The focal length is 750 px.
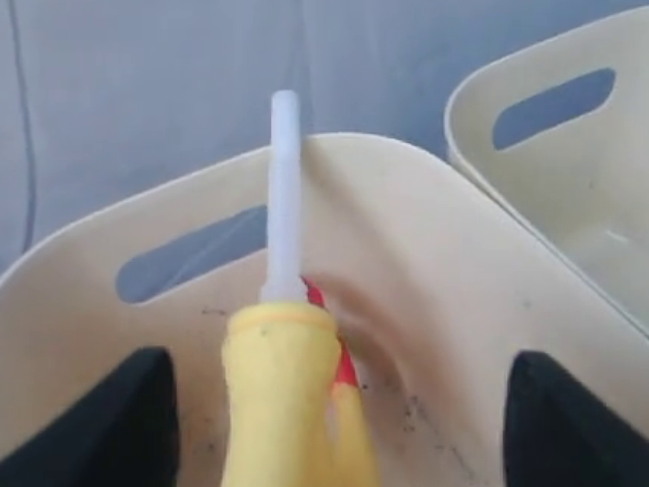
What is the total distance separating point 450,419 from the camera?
35.6 cm

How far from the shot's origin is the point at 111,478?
0.301 feet

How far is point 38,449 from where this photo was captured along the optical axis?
0.283 feet

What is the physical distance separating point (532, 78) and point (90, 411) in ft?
0.984

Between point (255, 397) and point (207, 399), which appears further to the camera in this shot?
point (207, 399)

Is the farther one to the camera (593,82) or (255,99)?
(255,99)

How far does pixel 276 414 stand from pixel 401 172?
10.9cm

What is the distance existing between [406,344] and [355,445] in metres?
0.051

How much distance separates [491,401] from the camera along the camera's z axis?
0.308 metres

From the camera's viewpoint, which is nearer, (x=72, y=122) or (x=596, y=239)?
(x=72, y=122)

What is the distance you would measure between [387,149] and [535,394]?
0.659ft

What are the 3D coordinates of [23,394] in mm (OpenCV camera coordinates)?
(-96, 48, 247)

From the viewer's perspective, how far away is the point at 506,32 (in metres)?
0.527

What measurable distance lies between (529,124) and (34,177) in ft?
0.896

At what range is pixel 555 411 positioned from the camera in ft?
0.317

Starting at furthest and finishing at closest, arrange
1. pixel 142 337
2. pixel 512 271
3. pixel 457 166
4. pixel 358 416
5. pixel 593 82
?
pixel 593 82 → pixel 358 416 → pixel 142 337 → pixel 457 166 → pixel 512 271

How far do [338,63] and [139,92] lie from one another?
0.129 meters

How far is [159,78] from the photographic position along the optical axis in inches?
16.34

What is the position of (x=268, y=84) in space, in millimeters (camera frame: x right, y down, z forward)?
(-34, -98, 455)

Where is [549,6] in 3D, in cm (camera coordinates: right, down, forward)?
(16.2, -17.1, 53.2)

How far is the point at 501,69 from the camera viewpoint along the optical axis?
33.5 cm

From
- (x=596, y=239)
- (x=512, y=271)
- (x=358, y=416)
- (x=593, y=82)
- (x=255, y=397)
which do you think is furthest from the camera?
(x=596, y=239)

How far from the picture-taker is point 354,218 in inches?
12.70
